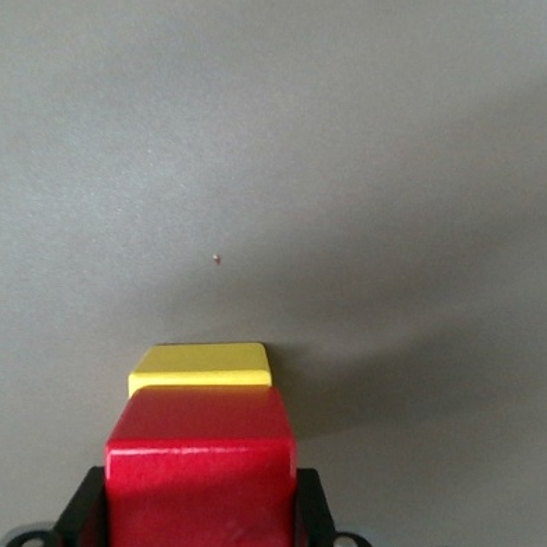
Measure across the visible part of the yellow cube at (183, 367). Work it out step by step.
True span ≈ 5.2 cm
Edges: (131, 372), (268, 360)
Span in pixels = √((268 − 131)² + (372 − 360)²) = 138 px
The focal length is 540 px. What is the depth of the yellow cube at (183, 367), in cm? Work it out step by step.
Depth = focal length × true span / span in pixels = 540 × 5.2 / 138 = 20.3 cm
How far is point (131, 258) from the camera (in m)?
0.229
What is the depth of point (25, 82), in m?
0.220
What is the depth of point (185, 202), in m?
0.226
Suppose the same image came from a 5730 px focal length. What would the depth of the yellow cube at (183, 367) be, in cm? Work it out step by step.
Depth = focal length × true span / span in pixels = 5730 × 5.2 / 138 = 215.9 cm
